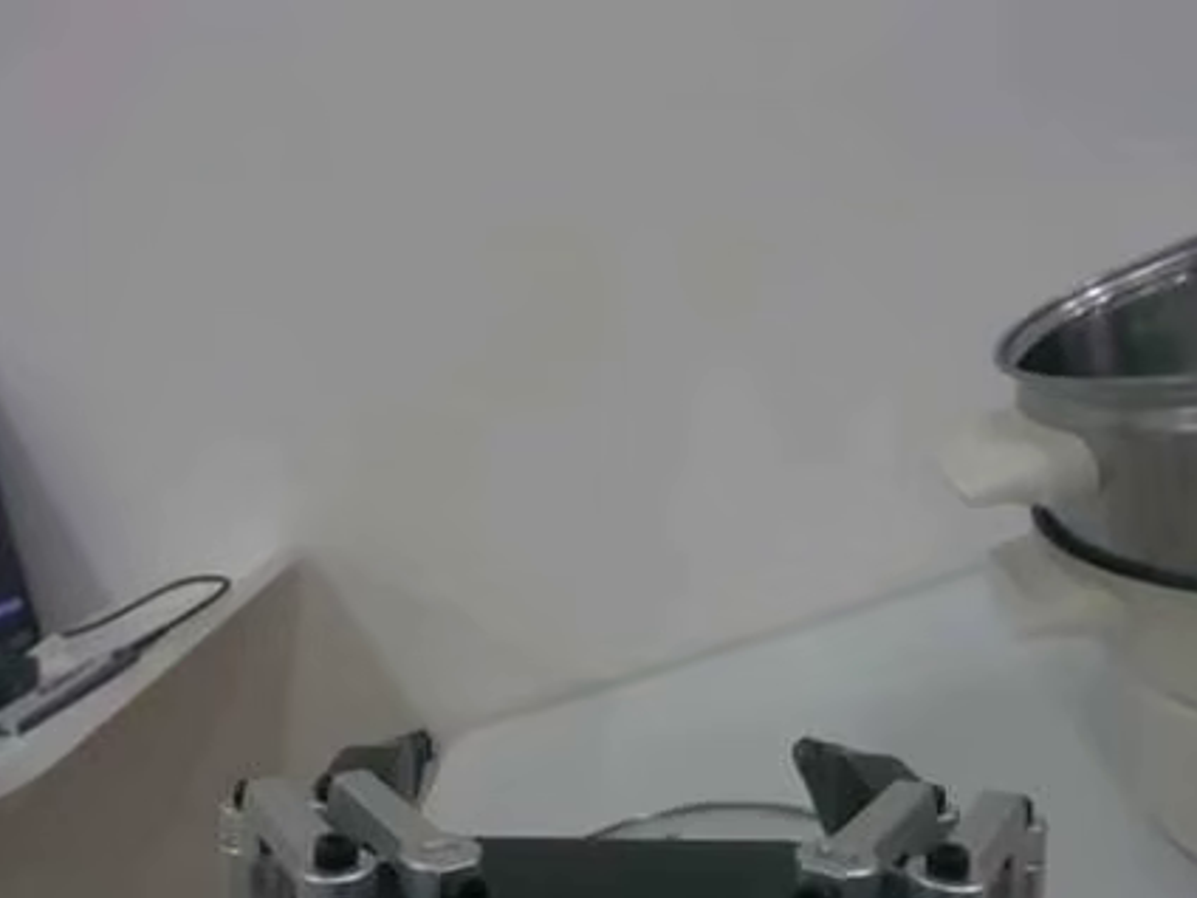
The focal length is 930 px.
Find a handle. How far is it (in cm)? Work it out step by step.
Pixel: (1012, 464)
Edge pixels: (941, 457), (1093, 457)
Span in pixels = 1093 - 941 = 152 px
Real span ≈ 5.9 cm
Depth = focal length * real span / span in pixels = 930 * 5.9 / 152 = 36.1 cm
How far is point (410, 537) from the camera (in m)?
0.74
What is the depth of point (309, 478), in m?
0.74
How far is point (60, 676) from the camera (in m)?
0.56
